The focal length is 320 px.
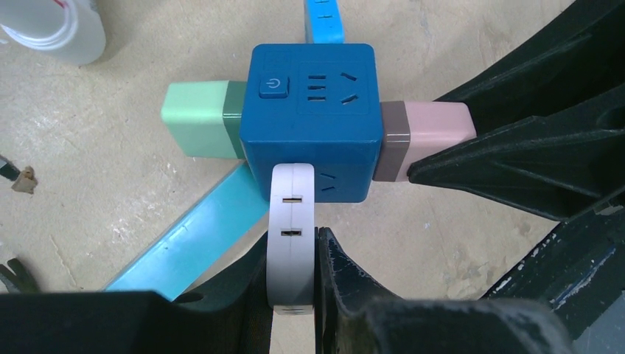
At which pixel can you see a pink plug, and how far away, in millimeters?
[427, 136], 142 millimeters

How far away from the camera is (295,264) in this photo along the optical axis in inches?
4.18

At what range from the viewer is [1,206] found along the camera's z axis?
0.635 feet

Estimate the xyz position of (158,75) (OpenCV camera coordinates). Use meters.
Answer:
(-0.105, -0.069, 0.207)

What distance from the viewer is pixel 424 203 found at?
0.883ft

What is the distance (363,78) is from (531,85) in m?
0.08

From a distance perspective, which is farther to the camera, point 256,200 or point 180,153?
point 180,153

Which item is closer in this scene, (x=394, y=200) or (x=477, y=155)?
(x=477, y=155)

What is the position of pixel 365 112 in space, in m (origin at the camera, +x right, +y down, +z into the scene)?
(0.020, -0.028, 0.133)

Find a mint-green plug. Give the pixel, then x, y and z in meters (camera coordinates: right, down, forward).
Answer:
(195,118), at (-0.057, -0.028, 0.146)

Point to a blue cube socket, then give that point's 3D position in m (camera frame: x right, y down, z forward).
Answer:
[313,118], at (-0.002, -0.025, 0.131)

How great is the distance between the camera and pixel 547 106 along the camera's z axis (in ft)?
0.51

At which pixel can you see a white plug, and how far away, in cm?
[292, 228], 11.0 cm

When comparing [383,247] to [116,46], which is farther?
[383,247]

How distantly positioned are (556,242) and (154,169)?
0.36 metres

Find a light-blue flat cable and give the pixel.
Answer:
(195, 232)

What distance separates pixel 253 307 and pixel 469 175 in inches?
4.55

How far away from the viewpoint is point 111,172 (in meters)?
0.21

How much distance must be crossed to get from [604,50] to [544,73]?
2.1 centimetres

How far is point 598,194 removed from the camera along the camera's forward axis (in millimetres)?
133

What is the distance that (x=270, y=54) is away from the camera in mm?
148

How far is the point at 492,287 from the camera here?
0.985 ft
